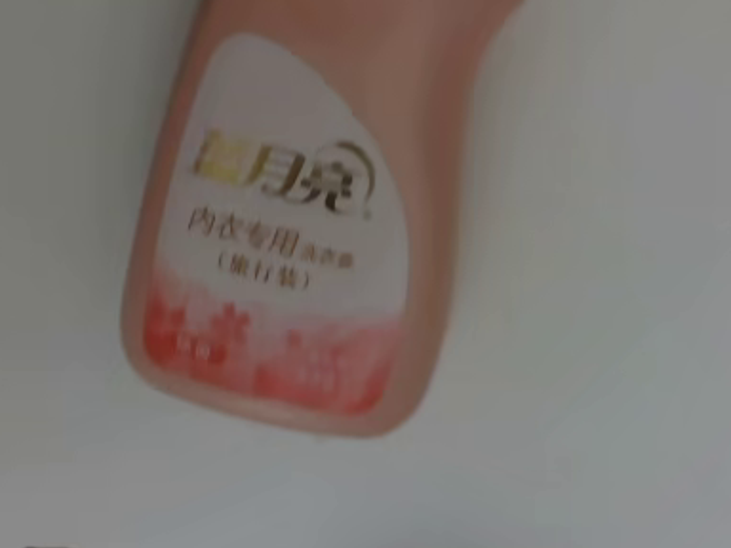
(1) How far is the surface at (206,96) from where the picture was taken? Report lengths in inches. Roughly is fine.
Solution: 7 inches.
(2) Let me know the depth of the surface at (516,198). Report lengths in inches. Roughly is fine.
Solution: 8 inches.
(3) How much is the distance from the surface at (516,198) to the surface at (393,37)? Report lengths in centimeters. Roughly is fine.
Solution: 4 centimeters.
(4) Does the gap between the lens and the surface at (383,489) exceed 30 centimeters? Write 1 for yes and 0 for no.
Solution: 0
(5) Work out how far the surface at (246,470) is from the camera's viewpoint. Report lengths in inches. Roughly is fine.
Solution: 8 inches.
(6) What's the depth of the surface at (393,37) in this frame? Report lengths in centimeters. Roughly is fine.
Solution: 16 centimeters.
